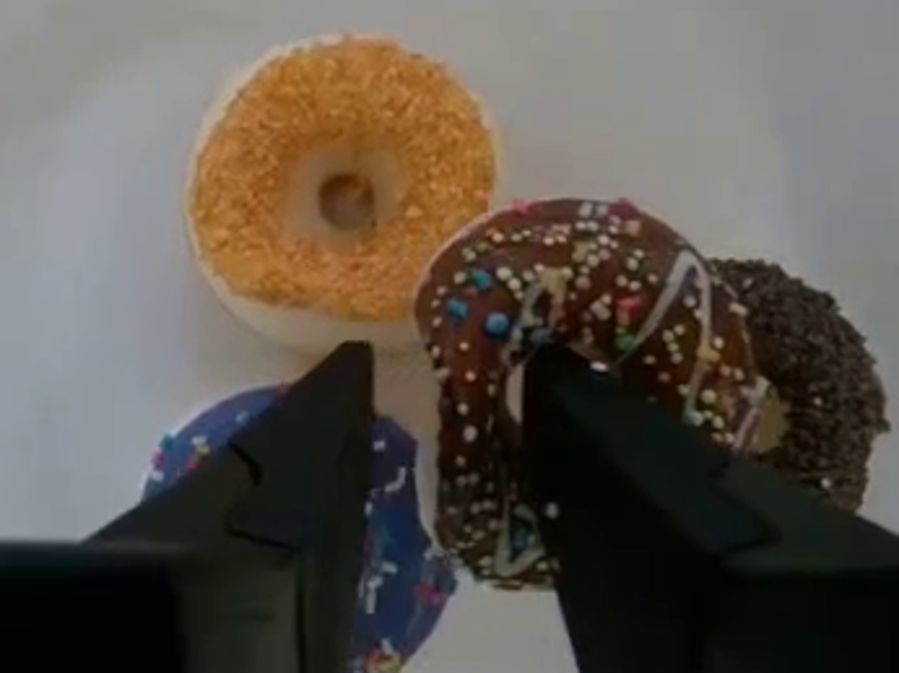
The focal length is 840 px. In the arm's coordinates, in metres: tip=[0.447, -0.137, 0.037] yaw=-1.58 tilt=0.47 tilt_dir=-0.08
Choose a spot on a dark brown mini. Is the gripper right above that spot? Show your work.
Dark brown mini: at (811, 372)
Where the gripper would land: (449, 384)
Error right in the image ≈ 0.052 m
Error up in the image ≈ 0.001 m
Image right, in the arm's axes = (cos(yaw), sin(yaw)) = (cos(-1.58), sin(-1.58)) = (-0.009, -1.000)
Image up, in the arm's axes = (-sin(yaw), cos(yaw)) = (1.000, -0.009)
Move = error right · image right + error up · image up = 0.052 · (-0.009, -1.000) + 0.001 · (1.000, -0.009) = (0.001, -0.052) m
Goal = tip + move = (0.447, -0.137) + (0.001, -0.052) = (0.448, -0.189) m
Length of the move = √(0.001² + (-0.052)²) = 0.052 m
Lined up (within 0.02 m)? 0.052 ≥ 0.02, so no
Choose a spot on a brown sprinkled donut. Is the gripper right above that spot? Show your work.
Brown sprinkled donut: at (588, 346)
Where the gripper would land: (449, 384)
Error right in the image ≈ 0.016 m
Error up in the image ≈ 0.005 m
Image right, in the arm's axes = (cos(yaw), sin(yaw)) = (cos(-1.58), sin(-1.58)) = (-0.009, -1.000)
Image up, in the arm's axes = (-sin(yaw), cos(yaw)) = (1.000, -0.009)
Move = error right · image right + error up · image up = 0.016 · (-0.009, -1.000) + 0.005 · (1.000, -0.009) = (0.005, -0.016) m
Goal = tip + move = (0.447, -0.137) + (0.005, -0.016) = (0.452, -0.153) m
Length of the move = √(0.005² + (-0.016)²) = 0.017 m
Lined up (within 0.02 m)? 0.017 < 0.02, so yes
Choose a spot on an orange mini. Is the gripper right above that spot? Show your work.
Orange mini: at (341, 206)
Where the gripper would land: (449, 384)
Error right in the image ≈ -0.014 m
Error up in the image ≈ 0.026 m
Image right, in the arm's axes = (cos(yaw), sin(yaw)) = (cos(-1.58), sin(-1.58)) = (-0.009, -1.000)
Image up, in the arm's axes = (-sin(yaw), cos(yaw)) = (1.000, -0.009)
Move = error right · image right + error up · image up = -0.014 · (-0.009, -1.000) + 0.026 · (1.000, -0.009) = (0.026, 0.014) m
Goal = tip + move = (0.447, -0.137) + (0.026, 0.014) = (0.473, -0.123) m
Length of the move = √(0.026² + 0.014²) = 0.030 m
Lined up (within 0.02 m)? 0.030 ≥ 0.02, so no
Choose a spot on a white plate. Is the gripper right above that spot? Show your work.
White plate: at (1, 71)
Where the gripper would land: (449, 384)
Error right in the image ≈ -0.069 m
Error up in the image ≈ 0.050 m
Image right, in the arm's axes = (cos(yaw), sin(yaw)) = (cos(-1.58), sin(-1.58)) = (-0.009, -1.000)
Image up, in the arm's axes = (-sin(yaw), cos(yaw)) = (1.000, -0.009)
Move = error right · image right + error up · image up = -0.069 · (-0.009, -1.000) + 0.050 · (1.000, -0.009) = (0.051, 0.069) m
Goal = tip + move = (0.447, -0.137) + (0.051, 0.069) = (0.498, -0.068) m
Length of the move = √(0.051² + 0.069²) = 0.086 m
Lined up (within 0.02 m)? 0.086 ≥ 0.02, so no
